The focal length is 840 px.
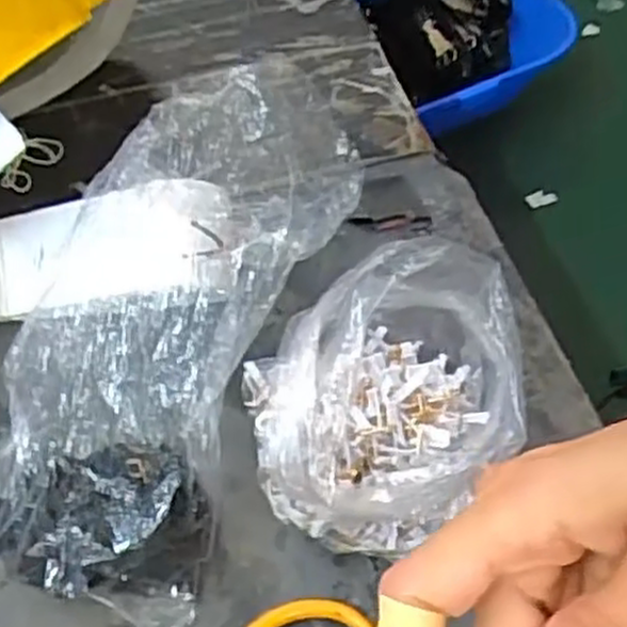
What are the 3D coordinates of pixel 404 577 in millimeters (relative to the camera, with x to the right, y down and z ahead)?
(23, 67, 212)

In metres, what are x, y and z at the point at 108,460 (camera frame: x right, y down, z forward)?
(-0.105, 0.075, 0.418)

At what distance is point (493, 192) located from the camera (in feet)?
5.363

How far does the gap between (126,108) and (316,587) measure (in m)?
0.406

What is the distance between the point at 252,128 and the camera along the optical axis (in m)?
0.463

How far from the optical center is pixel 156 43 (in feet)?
2.317

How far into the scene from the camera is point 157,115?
499 millimetres

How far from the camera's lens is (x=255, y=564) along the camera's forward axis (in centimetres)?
46.2

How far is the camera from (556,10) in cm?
152.5

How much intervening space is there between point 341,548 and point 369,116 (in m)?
0.326

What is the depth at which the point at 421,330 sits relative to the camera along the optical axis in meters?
0.482

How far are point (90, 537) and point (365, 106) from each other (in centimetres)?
38.0

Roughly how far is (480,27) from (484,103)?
0.632 ft

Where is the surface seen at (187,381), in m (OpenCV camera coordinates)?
(-0.065, 0.035, 0.424)

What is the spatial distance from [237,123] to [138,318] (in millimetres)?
123

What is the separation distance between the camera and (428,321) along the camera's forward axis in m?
0.480

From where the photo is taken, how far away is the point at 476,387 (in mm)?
458
